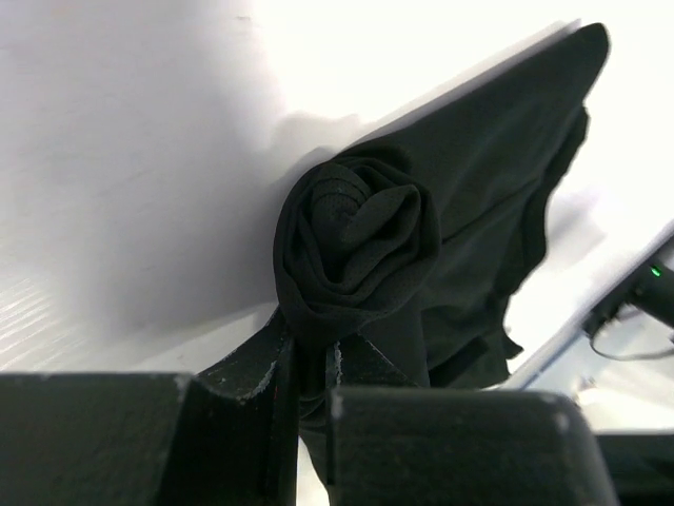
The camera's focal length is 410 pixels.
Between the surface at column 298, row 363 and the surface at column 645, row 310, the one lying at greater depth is the surface at column 645, row 310.
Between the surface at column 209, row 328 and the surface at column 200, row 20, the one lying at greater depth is the surface at column 209, row 328.
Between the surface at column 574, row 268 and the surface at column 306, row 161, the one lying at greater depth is the surface at column 574, row 268.
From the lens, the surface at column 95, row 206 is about 9.4 cm away.
